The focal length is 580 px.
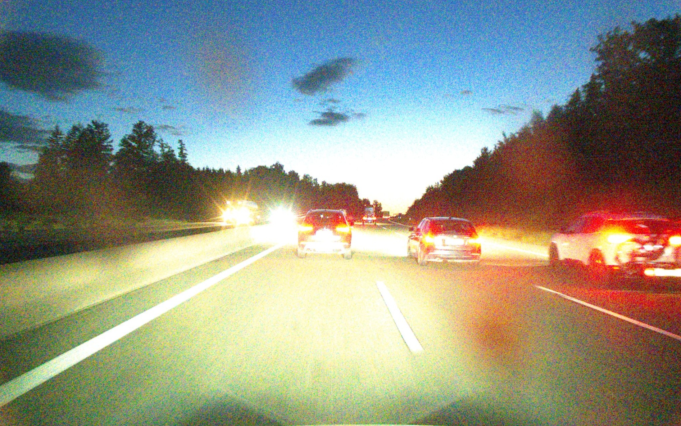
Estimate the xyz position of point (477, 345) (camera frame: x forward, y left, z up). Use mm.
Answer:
(6826, -1612, -1482)

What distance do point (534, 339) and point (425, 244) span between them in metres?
9.35

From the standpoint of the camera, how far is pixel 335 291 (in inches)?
445

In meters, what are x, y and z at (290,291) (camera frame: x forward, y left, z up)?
(11.31, 0.97, -1.45)

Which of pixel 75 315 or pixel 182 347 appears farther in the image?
pixel 75 315

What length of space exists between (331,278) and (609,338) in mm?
7206

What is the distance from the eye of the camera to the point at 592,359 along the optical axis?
6.23m

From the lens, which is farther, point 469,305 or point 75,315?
point 469,305

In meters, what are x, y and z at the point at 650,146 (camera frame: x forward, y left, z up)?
(43.59, -23.40, 4.81)

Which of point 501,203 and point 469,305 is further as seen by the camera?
point 501,203

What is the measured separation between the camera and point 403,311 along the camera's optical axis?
9106mm

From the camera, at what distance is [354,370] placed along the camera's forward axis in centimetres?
573

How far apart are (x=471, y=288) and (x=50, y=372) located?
28.1 ft

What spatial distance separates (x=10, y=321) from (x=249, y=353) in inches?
119

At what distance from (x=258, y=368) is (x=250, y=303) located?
13.3 ft

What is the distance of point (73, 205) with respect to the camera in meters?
67.4

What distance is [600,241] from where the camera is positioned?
1340cm

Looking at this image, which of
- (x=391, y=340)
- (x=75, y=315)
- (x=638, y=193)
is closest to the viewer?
(x=391, y=340)

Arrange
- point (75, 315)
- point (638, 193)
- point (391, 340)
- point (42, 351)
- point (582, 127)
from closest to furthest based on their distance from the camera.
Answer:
point (42, 351) → point (391, 340) → point (75, 315) → point (638, 193) → point (582, 127)

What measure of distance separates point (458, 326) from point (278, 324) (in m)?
2.49

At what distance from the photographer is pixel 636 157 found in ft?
142

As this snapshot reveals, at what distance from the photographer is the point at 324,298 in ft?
34.0

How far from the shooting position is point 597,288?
40.5 feet
